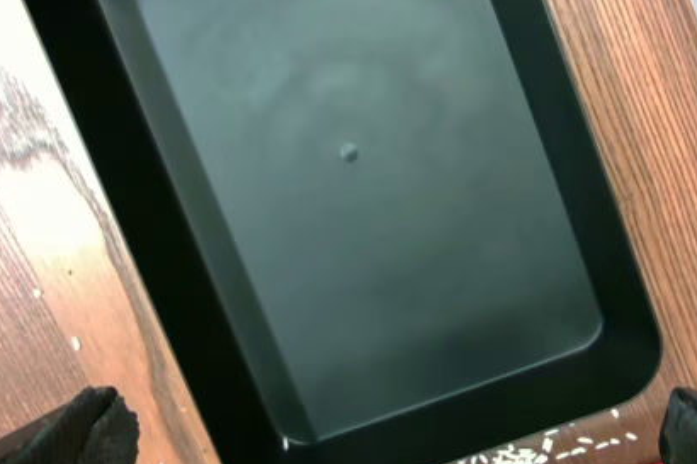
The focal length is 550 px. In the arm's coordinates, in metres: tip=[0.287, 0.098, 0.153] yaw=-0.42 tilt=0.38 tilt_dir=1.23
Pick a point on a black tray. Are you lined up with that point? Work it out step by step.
Black tray: pixel (308, 62)
Spot straight below the gripper: (406, 265)
Error right in the image ≈ -0.045 m
Error up in the image ≈ 0.094 m
Image right, in the arm's axes = (cos(yaw), sin(yaw)) = (cos(-0.42), sin(-0.42)) = (0.913, -0.408)
Image up, in the arm's axes = (-sin(yaw), cos(yaw)) = (0.408, 0.913)
Move = error right × image right + error up × image up = -0.045 × (0.913, -0.408) + 0.094 × (0.408, 0.913) = (-0.003, 0.104) m
New position = tip + move = (0.287, 0.098) + (-0.003, 0.104) = (0.284, 0.202) m
Length of the move = √((-0.003)² + 0.104²) = 0.104 m
Lined up (within 0.02 m)? 0.104 ≥ 0.02, so no
